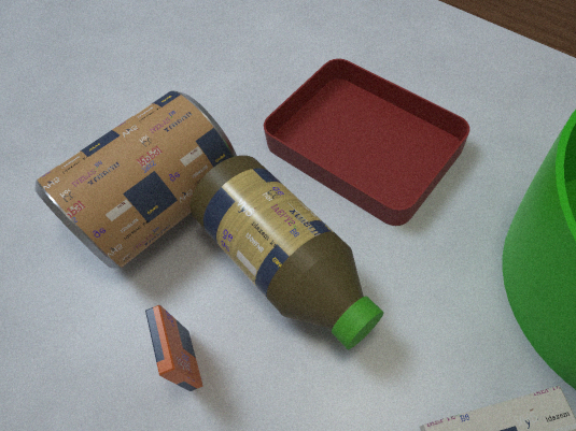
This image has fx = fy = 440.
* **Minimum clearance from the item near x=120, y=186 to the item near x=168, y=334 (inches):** 2.0
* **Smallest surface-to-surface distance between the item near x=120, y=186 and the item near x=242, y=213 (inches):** 0.2
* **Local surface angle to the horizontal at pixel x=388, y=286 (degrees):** 0
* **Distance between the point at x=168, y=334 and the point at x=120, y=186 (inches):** 3.7
